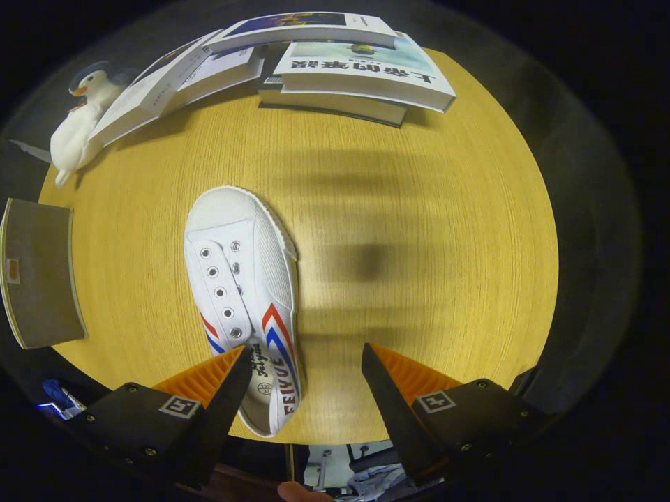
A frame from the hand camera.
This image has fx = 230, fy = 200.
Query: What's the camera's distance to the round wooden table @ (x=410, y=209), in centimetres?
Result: 20.4 cm
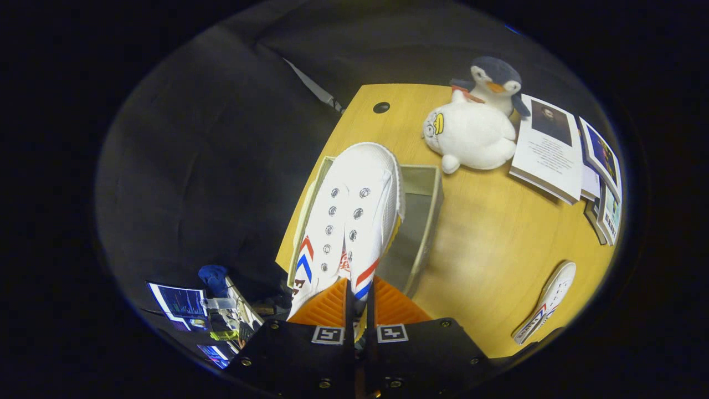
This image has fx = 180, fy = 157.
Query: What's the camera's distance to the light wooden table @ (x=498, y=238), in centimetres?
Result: 7.0 cm
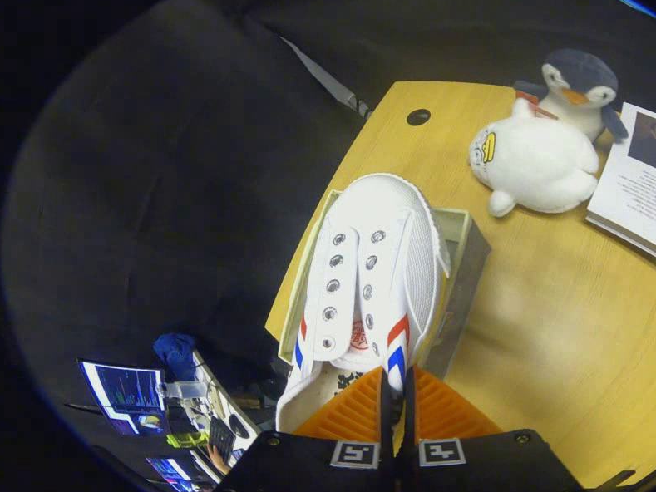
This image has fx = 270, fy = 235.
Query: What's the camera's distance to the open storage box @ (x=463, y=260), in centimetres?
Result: 24.6 cm
